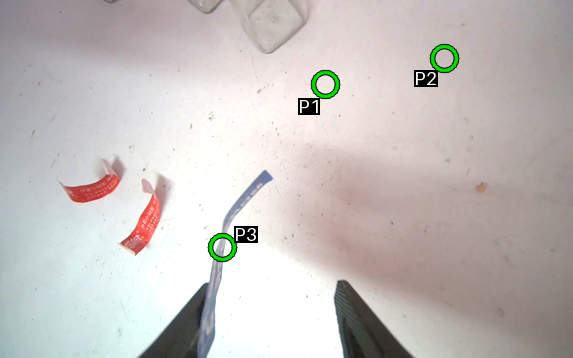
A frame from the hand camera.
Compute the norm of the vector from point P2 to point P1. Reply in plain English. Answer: About 9.4cm, straight-line.
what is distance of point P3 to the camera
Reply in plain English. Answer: That's 18.3cm.
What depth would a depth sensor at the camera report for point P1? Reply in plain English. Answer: I'd say 18.1cm.
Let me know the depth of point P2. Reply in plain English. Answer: 16.2cm.
